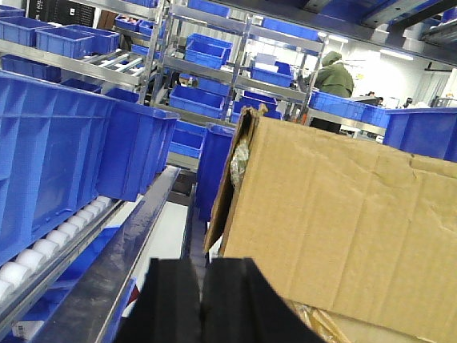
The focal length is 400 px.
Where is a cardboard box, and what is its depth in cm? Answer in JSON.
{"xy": [337, 232], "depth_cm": 35.0}
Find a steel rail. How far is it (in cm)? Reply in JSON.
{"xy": [113, 272], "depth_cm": 35.2}
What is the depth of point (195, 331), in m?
0.082
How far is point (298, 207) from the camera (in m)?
0.352
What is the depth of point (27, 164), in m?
0.358
